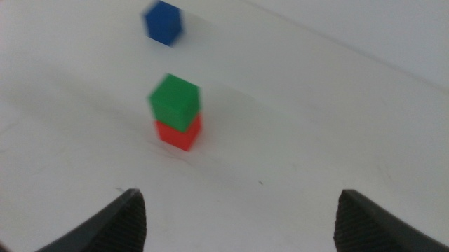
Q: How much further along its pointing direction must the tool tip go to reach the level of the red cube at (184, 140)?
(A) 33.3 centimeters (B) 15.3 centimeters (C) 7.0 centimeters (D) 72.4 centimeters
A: (A) 33.3 centimeters
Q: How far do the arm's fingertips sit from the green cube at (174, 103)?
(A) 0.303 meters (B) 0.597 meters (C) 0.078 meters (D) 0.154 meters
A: (A) 0.303 meters
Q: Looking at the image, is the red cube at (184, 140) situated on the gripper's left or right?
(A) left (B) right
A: (A) left
